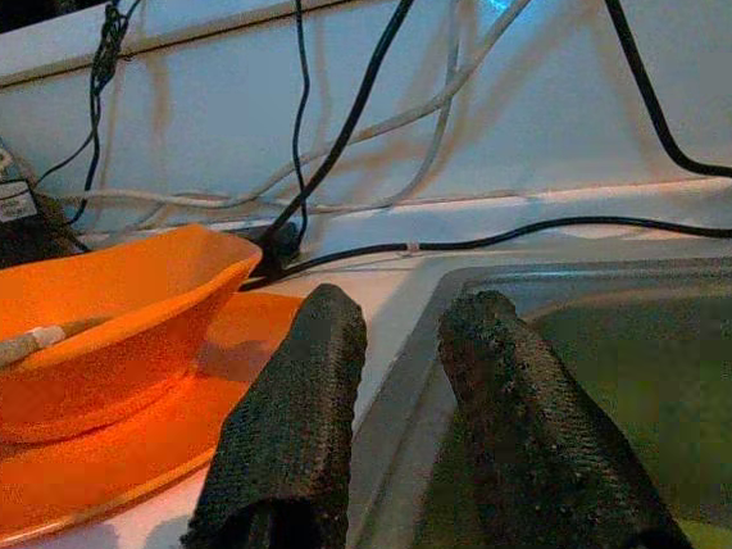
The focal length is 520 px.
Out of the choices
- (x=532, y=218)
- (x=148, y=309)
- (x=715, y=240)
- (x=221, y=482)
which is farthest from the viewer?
(x=532, y=218)

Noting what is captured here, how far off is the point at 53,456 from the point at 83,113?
37.9cm

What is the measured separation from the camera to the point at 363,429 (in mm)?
202

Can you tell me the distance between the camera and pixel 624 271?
30.7 cm

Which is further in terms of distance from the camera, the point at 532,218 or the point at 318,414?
the point at 532,218

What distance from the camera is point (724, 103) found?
311 millimetres

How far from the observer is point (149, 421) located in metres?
0.224

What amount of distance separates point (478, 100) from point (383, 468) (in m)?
0.270

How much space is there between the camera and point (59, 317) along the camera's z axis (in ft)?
0.940

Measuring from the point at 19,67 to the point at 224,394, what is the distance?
43.0 centimetres

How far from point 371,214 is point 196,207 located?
0.531 feet

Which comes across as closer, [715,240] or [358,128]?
[715,240]

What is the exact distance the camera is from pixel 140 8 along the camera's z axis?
41.2 cm

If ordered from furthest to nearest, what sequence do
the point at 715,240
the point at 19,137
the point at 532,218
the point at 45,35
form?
the point at 19,137
the point at 45,35
the point at 532,218
the point at 715,240

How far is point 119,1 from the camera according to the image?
0.413 m

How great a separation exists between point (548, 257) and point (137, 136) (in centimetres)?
37.0

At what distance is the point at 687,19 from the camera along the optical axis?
0.300 m

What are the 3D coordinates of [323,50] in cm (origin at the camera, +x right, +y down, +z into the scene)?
(-3.1, -16.4, 37.9)

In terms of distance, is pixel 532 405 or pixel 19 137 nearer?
pixel 532 405

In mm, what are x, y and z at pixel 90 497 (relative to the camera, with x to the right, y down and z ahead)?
(-97, 78, 183)

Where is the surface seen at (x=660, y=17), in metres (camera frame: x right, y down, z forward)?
(0.176, -0.153, 0.304)

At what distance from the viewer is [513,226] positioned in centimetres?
38.6

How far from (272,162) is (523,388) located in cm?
38.4
